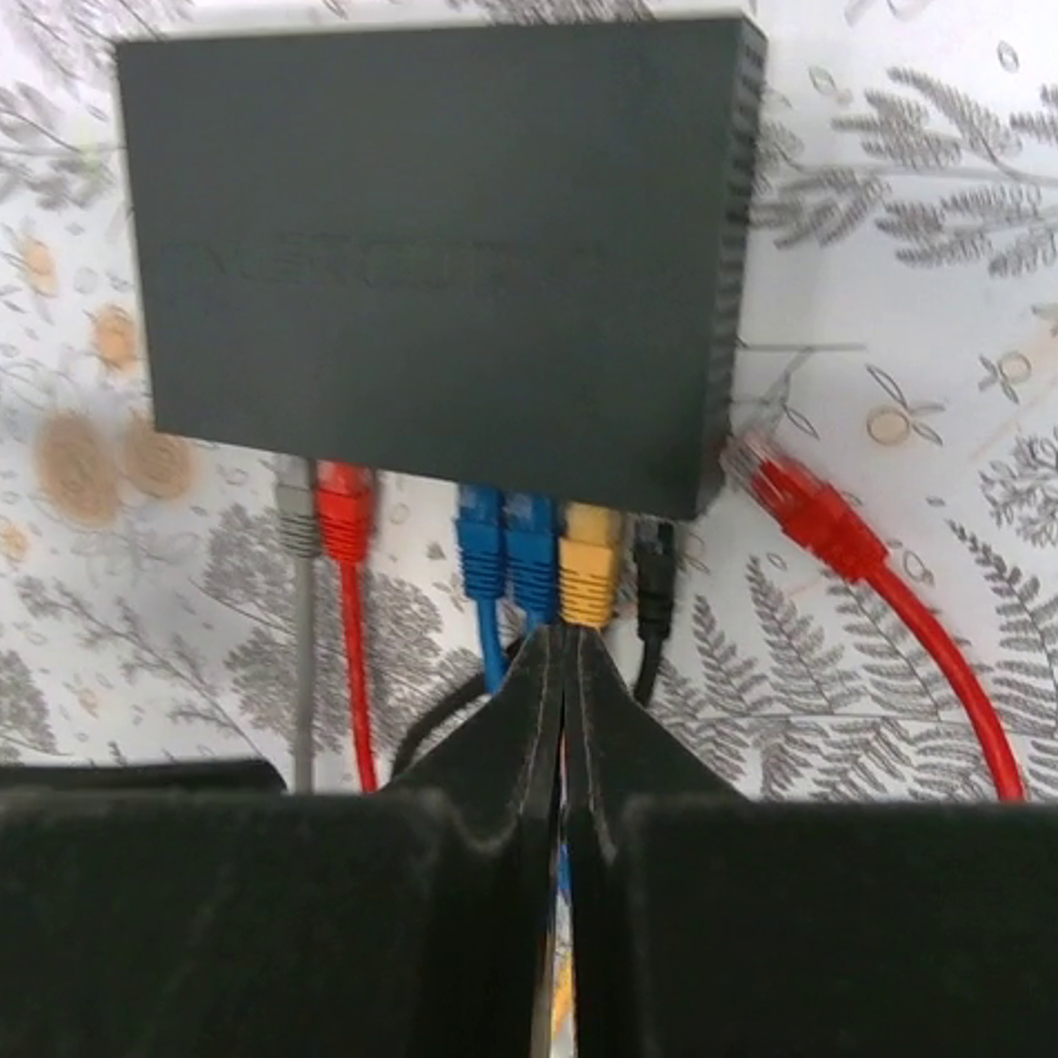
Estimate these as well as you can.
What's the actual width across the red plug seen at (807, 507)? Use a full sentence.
The physical width of the red plug seen at (807, 507) comes out to 1.3 centimeters.
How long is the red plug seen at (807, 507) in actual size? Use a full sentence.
The span of the red plug seen at (807, 507) along its longest direction is 4.2 centimeters.
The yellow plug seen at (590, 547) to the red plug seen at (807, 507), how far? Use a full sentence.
The 3D distance between the yellow plug seen at (590, 547) and the red plug seen at (807, 507) comes to 5.2 centimeters.
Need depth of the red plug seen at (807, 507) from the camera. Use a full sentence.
The distance between the lens and the red plug seen at (807, 507) is 19.5 centimeters.
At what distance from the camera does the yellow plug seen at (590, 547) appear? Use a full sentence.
The distance from the camera to the yellow plug seen at (590, 547) is 21.1 centimeters.
